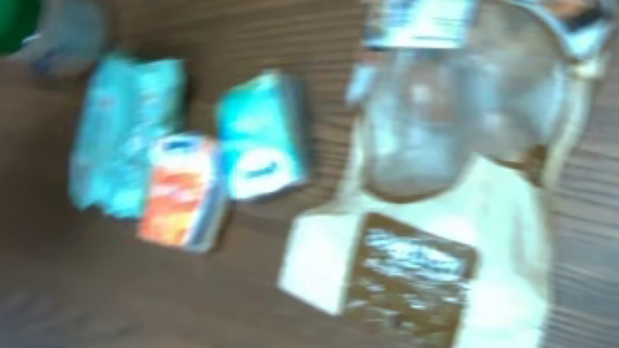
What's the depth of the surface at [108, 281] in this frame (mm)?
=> approx. 495 mm
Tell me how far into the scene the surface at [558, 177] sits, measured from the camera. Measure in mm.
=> approx. 327 mm
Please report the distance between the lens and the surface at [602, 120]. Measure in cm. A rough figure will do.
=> approx. 32 cm
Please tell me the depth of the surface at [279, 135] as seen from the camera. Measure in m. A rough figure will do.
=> approx. 0.40 m
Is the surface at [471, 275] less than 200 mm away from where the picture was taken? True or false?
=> false
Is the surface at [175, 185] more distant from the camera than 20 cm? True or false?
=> true
